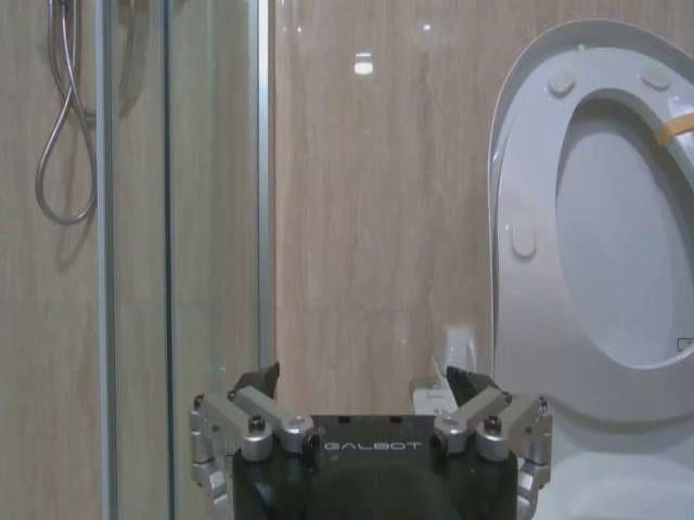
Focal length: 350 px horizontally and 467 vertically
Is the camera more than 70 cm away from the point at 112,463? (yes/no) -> No.
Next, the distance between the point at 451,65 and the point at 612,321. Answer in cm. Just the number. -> 51.7
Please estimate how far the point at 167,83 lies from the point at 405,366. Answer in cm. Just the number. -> 59.1
